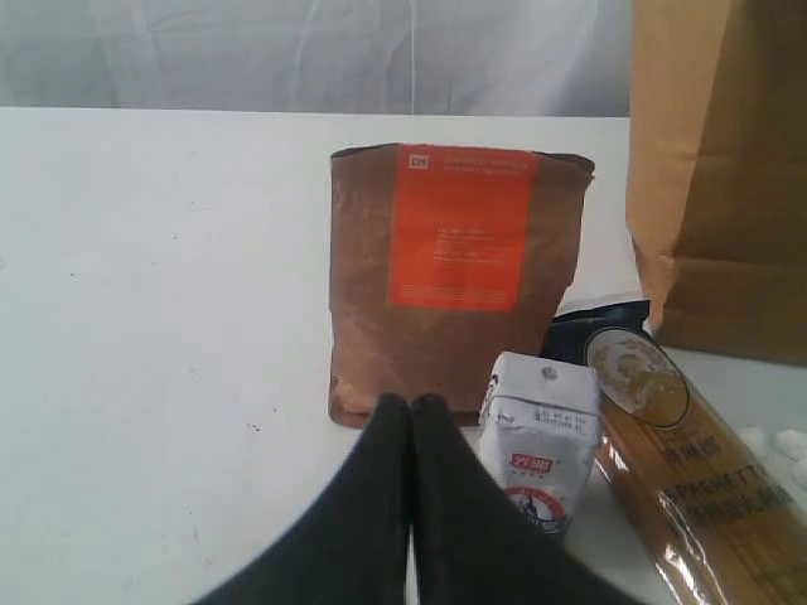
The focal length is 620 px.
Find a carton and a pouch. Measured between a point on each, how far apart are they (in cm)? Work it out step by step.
Carton: at (546, 434), depth ≈ 24.9 cm
Pouch: at (455, 272), depth ≈ 30.7 cm
Offset in the image plane ≈ 7.2 cm
Depth offset = 30.7 - 24.9 = 5.8 cm
Distance = sqrt(offset in the image plane^2 + depth offset^2) = sqrt(7.2^2 + 5.8^2) = 9.2 cm
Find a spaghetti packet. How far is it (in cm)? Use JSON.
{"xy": [689, 466], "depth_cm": 32.6}
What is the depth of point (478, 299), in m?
0.313
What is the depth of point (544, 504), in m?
0.275
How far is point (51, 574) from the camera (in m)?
0.291
